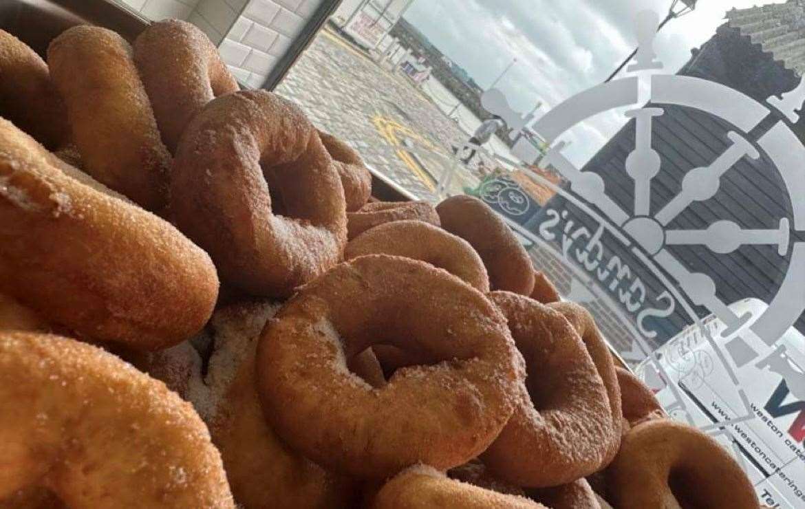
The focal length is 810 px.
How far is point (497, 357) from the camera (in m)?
0.283
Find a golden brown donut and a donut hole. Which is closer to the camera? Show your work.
Golden brown donut: at (413, 395), depth ≈ 27.0 cm
Donut hole: at (275, 192), depth ≈ 32.5 cm
Comparison: 27.0 < 32.5
Closer: golden brown donut
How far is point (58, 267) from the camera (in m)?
0.237
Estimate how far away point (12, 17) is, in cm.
32.1
